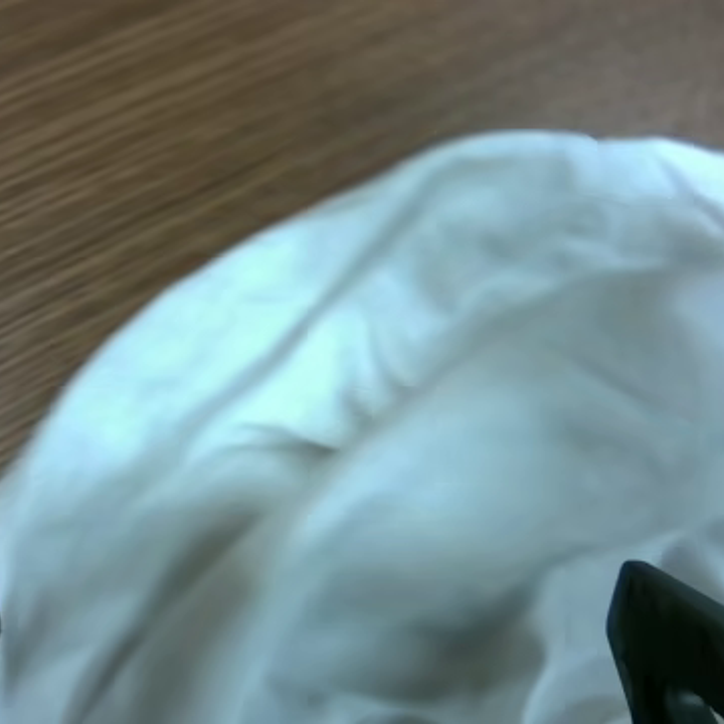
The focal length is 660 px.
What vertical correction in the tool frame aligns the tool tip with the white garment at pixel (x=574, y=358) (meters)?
0.010 metres up.
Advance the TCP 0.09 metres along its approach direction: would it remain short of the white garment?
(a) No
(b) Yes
(a)
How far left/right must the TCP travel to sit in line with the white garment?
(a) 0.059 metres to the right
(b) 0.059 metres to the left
(a)
